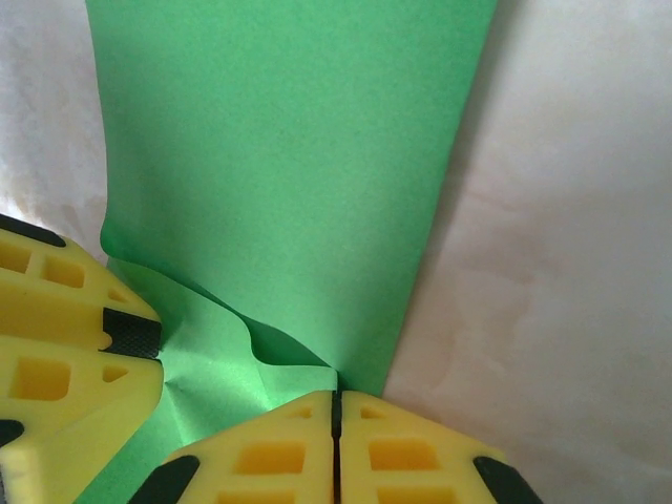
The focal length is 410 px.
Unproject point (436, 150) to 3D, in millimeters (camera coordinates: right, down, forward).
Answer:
(16, -17, 68)

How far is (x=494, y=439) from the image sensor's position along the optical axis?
7.7cm

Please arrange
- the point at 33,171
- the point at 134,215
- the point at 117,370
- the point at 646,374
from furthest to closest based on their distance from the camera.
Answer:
the point at 33,171, the point at 134,215, the point at 117,370, the point at 646,374

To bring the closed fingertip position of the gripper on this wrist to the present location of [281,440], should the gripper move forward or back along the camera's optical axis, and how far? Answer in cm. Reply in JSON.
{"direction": "back", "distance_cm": 2.3}

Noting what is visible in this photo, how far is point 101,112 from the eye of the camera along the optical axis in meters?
0.114

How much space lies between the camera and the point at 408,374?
83mm

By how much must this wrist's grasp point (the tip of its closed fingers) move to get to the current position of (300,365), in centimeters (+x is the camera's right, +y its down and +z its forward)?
(-0.9, -1.0, 0.3)

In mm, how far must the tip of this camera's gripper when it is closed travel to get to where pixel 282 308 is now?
27

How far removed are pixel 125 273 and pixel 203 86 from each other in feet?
0.218

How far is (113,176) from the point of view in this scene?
11.9 cm

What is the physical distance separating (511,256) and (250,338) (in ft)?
0.213

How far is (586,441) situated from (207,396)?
9.3 cm

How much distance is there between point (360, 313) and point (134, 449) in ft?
0.346

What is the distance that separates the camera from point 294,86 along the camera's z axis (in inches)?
3.05

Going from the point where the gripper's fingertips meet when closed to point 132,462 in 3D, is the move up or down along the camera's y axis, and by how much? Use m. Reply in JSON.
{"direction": "down", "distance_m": 0.035}

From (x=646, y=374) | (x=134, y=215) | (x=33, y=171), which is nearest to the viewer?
(x=646, y=374)

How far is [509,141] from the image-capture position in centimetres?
6.2

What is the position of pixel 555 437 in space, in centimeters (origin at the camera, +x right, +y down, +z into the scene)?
(3.8, 3.1, 7.0)

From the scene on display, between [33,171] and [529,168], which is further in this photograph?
[33,171]

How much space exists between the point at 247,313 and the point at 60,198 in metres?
0.088

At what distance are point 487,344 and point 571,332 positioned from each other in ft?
0.045

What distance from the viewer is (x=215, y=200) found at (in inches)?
3.82

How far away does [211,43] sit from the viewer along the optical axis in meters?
0.085

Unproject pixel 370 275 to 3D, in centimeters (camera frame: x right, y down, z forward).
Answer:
(0.7, 0.4, 8.1)

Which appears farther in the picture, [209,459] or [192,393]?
[192,393]

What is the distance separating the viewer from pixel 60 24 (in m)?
0.113

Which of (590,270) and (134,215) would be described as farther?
(134,215)
